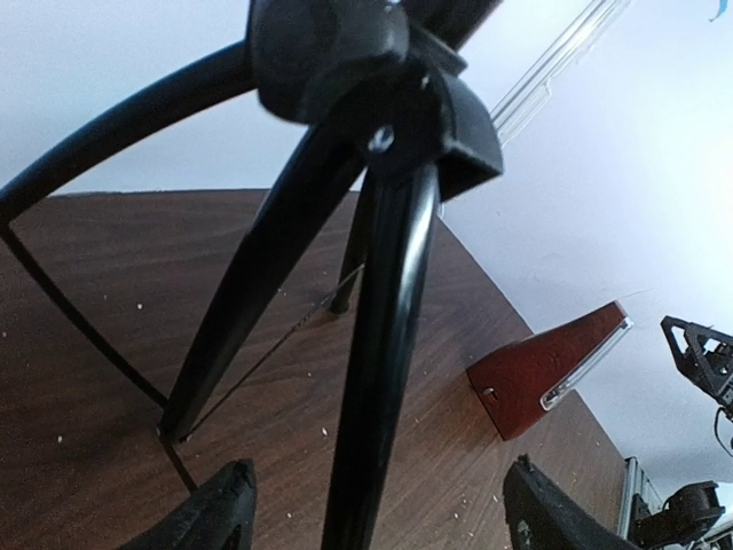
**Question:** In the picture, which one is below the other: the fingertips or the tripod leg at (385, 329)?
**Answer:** the fingertips

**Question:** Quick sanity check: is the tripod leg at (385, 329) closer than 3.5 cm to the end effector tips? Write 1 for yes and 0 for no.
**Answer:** 0

